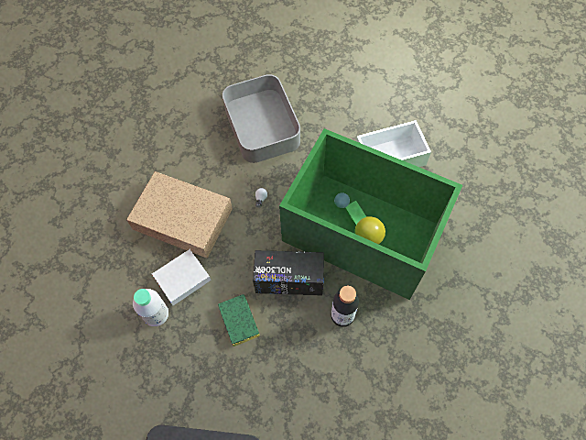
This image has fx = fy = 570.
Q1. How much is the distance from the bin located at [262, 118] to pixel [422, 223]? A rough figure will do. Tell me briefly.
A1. Roughly 46 centimeters.

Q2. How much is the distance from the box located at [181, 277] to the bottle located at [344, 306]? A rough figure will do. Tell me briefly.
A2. Roughly 35 centimeters.

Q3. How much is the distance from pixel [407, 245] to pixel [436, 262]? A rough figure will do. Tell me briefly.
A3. Roughly 7 centimeters.

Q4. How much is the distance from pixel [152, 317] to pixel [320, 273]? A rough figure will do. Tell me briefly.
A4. Roughly 34 centimeters.

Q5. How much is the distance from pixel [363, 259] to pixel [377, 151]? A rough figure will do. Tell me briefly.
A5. Roughly 22 centimeters.

